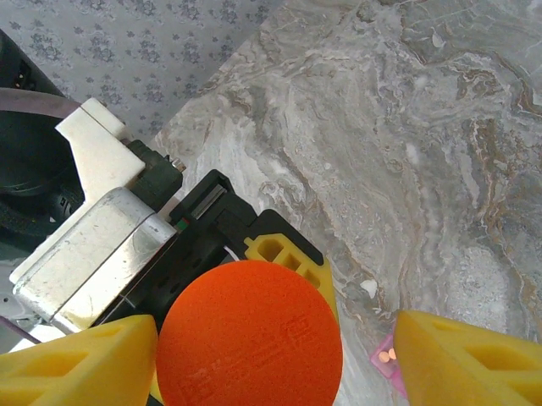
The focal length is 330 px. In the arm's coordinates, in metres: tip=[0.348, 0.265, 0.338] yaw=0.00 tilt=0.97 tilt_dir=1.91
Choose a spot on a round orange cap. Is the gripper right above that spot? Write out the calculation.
Round orange cap: at (251, 333)
Going straight down, the gripper lands at: (275, 328)
Error right in the image: about -0.003 m
Error up in the image: about -0.002 m
Image right, in the arm's axes = (cos(yaw), sin(yaw)) = (cos(0.00), sin(0.00)) = (1.000, 0.000)
Image up, in the arm's axes = (-sin(yaw), cos(yaw)) = (0.000, 1.000)
Move = error right * image right + error up * image up = -0.003 * (1.000, 0.000) + (-0.002) * (0.000, 1.000) = (-0.003, -0.002) m
Goal = tip + move = (0.348, 0.265) + (-0.003, -0.002) = (0.345, 0.263) m
Distance to move = sqrt((-0.003)^2 + (-0.002)^2) = 0.004 m
Lined up (within 0.02 m)? 0.004 < 0.02, so yes
